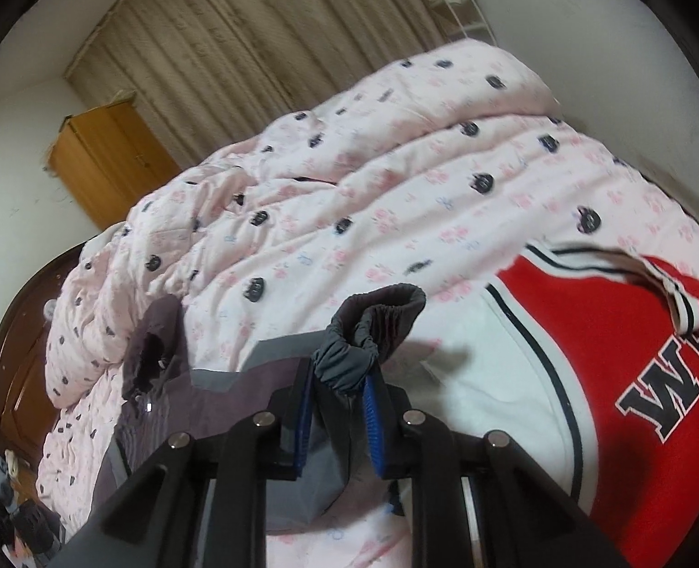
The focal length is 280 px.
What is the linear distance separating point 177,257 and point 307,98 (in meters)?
1.671

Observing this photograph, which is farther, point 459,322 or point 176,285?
point 176,285

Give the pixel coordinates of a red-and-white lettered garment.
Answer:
(619, 350)

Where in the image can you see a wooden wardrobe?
(107, 163)

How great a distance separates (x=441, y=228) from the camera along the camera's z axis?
0.929 ft

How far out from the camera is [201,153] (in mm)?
1787

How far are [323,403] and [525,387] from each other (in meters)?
0.118

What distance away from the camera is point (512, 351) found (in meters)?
0.155

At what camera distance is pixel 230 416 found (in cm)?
22.0

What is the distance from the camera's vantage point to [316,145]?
1.309ft

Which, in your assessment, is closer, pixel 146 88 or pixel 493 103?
pixel 493 103

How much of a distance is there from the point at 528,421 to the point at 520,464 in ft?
0.297

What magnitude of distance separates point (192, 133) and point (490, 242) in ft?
7.329

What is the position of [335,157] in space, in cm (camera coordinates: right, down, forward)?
(-1.9, -18.5, 37.9)

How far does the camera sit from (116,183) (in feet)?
4.035

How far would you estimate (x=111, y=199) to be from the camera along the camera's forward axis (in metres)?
1.257

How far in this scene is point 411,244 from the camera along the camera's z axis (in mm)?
291

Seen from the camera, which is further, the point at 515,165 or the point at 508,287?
the point at 515,165

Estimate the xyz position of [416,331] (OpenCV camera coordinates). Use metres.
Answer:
(0.053, 0.037, 0.217)
